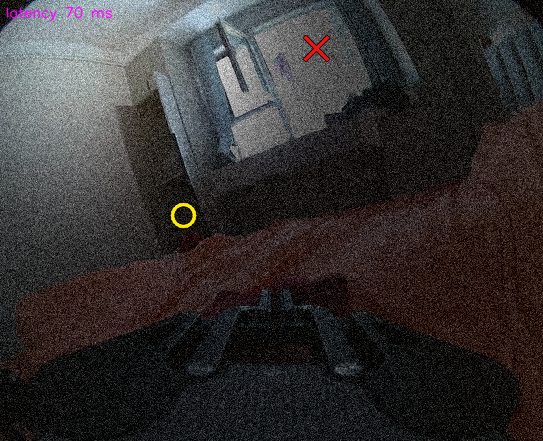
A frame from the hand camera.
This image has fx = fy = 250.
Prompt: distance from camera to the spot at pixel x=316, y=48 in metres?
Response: The camera is 2.09 metres from the spot at pixel x=316, y=48.

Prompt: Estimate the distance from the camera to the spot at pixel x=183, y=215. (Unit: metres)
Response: Its depth is about 2.43 metres.

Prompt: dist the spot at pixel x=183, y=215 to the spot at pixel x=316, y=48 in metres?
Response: That's roughly 2.26 metres.

